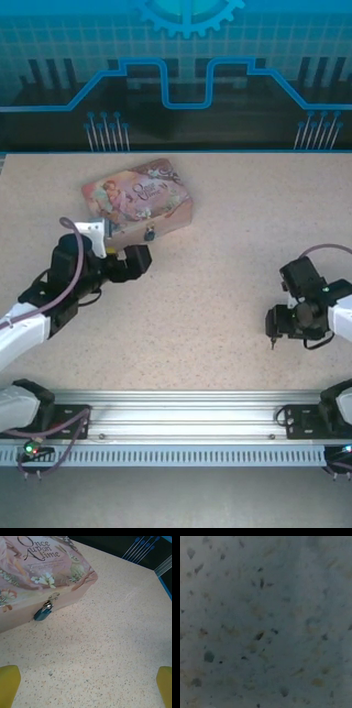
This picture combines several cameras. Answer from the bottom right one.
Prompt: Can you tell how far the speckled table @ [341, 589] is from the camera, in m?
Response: It's 0.109 m away.

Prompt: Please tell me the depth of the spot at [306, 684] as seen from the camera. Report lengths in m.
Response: It's 0.113 m away.

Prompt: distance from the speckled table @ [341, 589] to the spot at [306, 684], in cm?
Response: About 3.2 cm.

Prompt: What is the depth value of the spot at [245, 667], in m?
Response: 0.112 m from the camera.

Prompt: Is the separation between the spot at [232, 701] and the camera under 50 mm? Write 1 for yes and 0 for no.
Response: 0

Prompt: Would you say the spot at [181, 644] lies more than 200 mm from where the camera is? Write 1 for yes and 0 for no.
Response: 0

